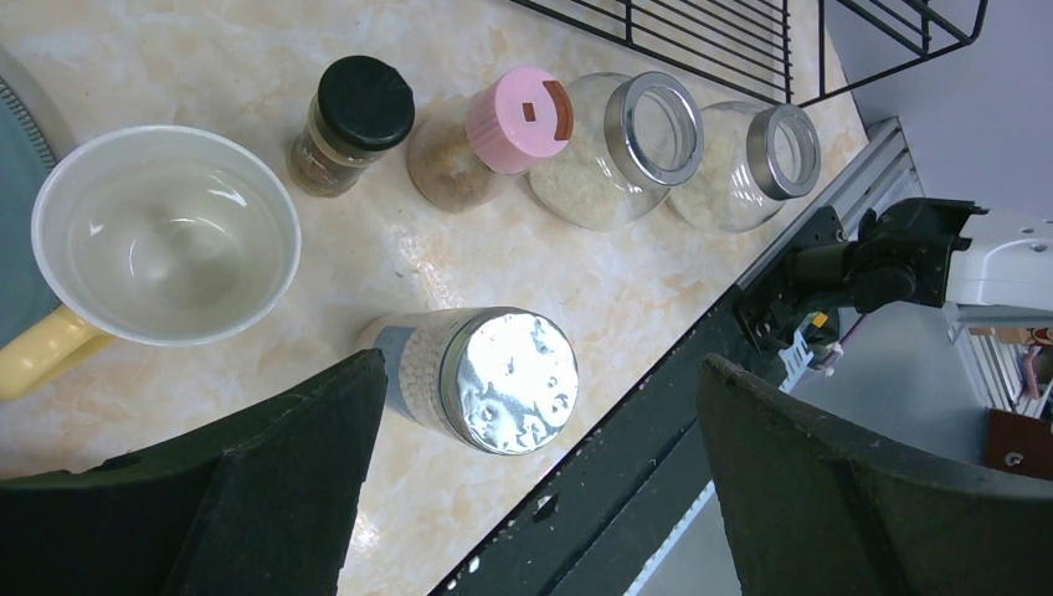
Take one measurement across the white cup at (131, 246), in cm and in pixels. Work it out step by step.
True size ≈ 7.3 cm
Edges: (100, 136), (159, 344)
Size in pixels = sqrt((159 - 100)^2 + (344 - 136)^2) = 216 px
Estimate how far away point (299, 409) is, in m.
0.101
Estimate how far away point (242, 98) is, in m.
0.296
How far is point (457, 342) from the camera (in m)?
0.201
